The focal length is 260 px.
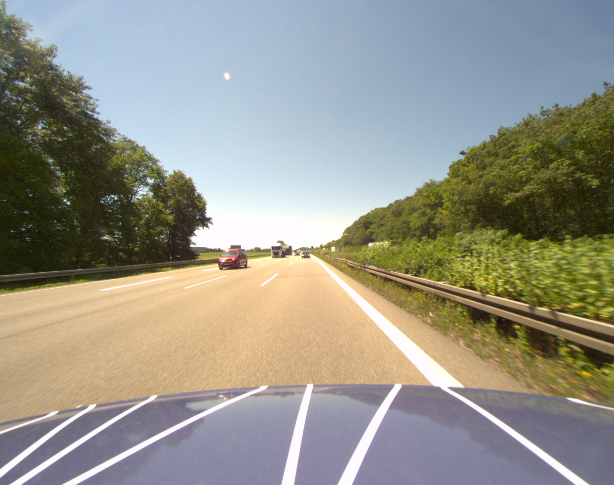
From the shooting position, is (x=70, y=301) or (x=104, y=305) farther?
(x=70, y=301)

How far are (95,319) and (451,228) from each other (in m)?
64.8

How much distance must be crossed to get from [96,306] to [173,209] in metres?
36.1

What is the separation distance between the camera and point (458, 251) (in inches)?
1708

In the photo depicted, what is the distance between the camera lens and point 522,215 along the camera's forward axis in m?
43.1

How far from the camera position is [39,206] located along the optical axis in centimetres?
2065

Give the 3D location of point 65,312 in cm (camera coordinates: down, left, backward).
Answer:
(215, 743, -801)

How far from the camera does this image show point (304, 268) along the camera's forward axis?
78.6 feet

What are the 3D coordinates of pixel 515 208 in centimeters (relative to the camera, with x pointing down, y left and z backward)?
(-561, -3503, -4351)

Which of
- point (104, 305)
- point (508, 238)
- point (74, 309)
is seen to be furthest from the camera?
point (508, 238)

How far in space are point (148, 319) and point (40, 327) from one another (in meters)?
2.32

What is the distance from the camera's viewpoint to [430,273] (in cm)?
816

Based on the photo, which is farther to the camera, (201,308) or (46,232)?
(46,232)

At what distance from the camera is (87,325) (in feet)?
20.9

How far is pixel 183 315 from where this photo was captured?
23.1 ft

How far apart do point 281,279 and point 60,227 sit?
23249 millimetres

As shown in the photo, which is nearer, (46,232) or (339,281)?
(339,281)

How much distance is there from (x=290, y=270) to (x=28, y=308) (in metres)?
14.7

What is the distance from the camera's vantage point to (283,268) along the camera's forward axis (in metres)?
24.9

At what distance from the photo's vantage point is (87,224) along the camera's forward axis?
28516 millimetres

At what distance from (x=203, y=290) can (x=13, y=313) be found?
223 inches

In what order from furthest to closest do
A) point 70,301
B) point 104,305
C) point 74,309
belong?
point 70,301 > point 104,305 > point 74,309

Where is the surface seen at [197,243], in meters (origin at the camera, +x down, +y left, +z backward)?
(0.30, 19.98, -47.76)
